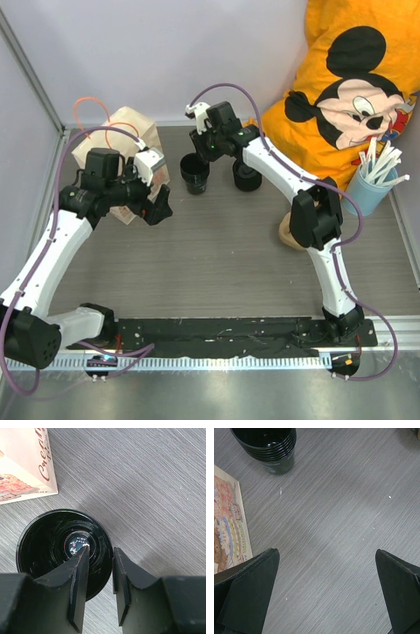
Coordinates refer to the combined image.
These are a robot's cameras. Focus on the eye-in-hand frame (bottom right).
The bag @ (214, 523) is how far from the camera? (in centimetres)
24.9
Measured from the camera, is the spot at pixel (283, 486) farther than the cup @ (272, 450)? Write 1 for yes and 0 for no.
1
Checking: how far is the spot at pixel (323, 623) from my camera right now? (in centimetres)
35.0
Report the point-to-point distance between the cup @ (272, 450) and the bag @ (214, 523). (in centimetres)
13.5
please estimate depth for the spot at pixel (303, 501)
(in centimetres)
36.4
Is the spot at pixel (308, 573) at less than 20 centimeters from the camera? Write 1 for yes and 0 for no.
0
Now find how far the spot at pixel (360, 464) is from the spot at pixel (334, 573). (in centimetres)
24.6
